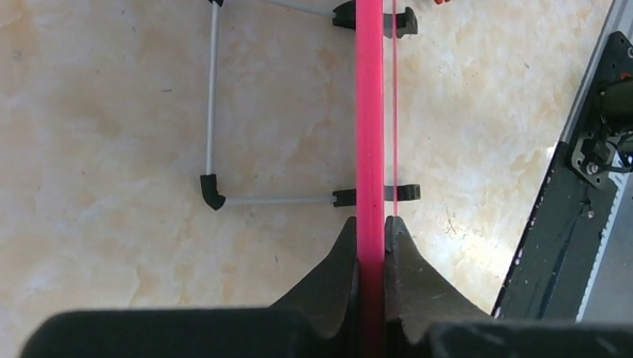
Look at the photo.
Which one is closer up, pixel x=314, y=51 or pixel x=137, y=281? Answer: Pixel x=137, y=281.
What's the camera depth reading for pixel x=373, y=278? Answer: Roughly 98 mm.
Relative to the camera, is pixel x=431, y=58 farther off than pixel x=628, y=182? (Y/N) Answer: N.
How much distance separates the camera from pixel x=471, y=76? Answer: Roughly 441 mm.
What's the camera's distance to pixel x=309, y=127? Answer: Roughly 371 mm.
